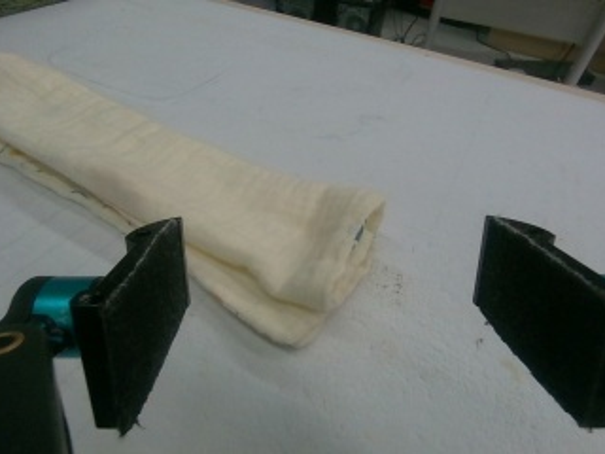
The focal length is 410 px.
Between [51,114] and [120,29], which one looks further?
[120,29]

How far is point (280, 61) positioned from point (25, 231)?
10.21 inches

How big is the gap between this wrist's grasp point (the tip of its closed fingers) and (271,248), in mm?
67

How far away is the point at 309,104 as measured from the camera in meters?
0.316

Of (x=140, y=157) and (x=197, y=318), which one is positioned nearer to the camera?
(x=197, y=318)

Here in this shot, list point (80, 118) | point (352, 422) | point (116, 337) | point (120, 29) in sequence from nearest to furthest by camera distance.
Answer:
1. point (116, 337)
2. point (352, 422)
3. point (80, 118)
4. point (120, 29)

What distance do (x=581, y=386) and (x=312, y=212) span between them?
0.449 feet

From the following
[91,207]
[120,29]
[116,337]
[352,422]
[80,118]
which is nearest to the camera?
[116,337]

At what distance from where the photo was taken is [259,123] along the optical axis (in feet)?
0.952

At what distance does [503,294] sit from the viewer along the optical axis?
0.092m

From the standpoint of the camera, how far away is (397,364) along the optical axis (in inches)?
6.52

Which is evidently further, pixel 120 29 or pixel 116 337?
pixel 120 29

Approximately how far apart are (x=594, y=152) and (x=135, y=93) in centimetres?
34.0

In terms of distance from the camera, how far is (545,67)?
2019 mm

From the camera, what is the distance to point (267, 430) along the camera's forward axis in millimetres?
143

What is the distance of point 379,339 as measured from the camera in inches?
6.80

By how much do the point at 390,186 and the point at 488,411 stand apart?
133mm

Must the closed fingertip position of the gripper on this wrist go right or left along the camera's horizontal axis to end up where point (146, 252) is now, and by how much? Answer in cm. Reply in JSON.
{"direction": "left", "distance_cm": 3.6}

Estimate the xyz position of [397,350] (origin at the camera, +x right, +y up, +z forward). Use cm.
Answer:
(3.9, -5.1, 17.0)

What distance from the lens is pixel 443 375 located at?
164mm

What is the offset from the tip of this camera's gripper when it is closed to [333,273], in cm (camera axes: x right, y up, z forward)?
(0.7, -0.9, 4.4)

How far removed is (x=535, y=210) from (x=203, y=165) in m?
0.193

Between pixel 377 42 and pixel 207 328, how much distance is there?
362 mm

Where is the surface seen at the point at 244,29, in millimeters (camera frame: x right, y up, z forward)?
(-61, 207, 427)

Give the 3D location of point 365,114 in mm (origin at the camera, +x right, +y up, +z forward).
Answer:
(47, 85, 311)

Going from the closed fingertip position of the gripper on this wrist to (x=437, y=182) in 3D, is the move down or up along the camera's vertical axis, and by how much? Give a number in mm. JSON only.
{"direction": "up", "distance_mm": 36}

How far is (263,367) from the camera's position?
159mm
